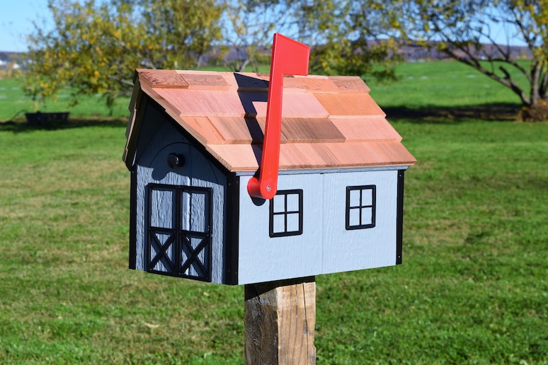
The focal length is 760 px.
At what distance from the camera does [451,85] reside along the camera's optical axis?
4636 cm

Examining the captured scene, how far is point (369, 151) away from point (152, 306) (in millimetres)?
4224

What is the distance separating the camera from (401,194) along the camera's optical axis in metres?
2.82

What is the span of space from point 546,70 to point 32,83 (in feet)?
58.2

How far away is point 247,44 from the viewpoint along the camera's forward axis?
81.8 ft

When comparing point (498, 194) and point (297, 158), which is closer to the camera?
point (297, 158)

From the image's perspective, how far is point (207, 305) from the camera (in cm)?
654

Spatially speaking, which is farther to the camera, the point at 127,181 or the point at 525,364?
the point at 127,181

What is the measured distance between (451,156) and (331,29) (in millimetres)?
10261

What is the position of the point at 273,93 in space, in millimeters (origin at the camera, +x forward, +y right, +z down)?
(2307, -1, -271)

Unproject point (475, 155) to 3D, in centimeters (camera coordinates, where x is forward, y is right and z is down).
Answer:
(1654, 440, -58)

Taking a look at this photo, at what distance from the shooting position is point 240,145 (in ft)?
7.79

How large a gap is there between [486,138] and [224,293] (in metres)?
15.1

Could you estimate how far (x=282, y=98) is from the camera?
2.37 meters

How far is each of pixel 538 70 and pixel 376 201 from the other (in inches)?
1005

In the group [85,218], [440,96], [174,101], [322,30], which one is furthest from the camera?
[440,96]

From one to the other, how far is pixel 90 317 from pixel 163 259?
3.86 metres

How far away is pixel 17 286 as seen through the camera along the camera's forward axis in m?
7.08

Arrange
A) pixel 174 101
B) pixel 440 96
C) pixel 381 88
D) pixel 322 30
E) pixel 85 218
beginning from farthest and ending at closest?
pixel 381 88
pixel 440 96
pixel 322 30
pixel 85 218
pixel 174 101

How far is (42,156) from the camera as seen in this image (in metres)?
17.3

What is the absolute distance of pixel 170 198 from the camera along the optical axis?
8.47 feet

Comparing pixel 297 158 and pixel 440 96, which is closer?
pixel 297 158

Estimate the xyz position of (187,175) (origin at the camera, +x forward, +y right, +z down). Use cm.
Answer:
(252, -29, -2)
